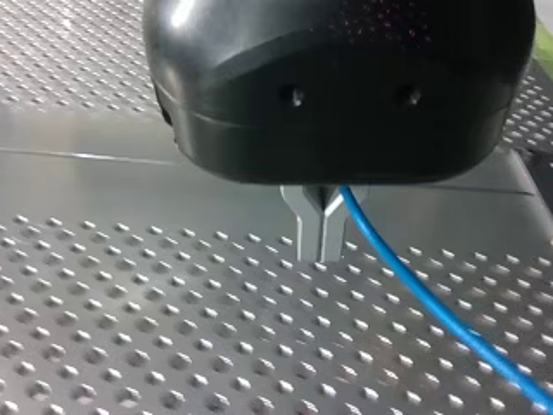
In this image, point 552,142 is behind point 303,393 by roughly 19 centimeters.
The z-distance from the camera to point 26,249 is 30 centimeters.
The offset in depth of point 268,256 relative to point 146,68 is -17 centimeters.
